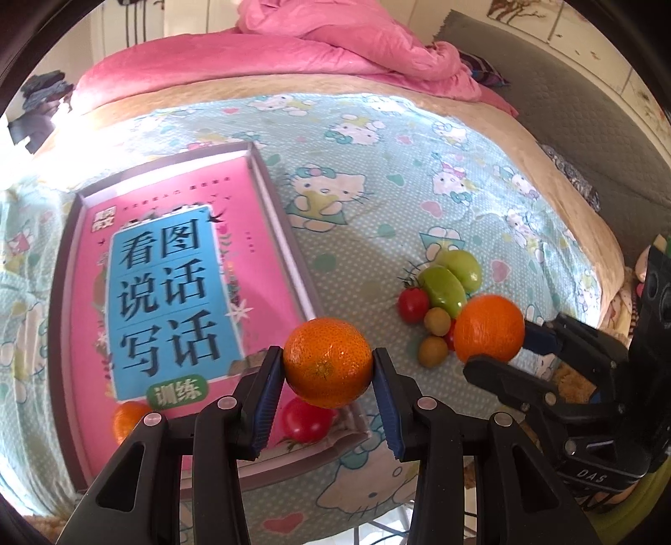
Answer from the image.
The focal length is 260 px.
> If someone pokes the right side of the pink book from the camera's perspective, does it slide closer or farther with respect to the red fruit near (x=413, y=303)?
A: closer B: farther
B
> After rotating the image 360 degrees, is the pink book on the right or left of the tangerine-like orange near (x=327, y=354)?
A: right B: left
B
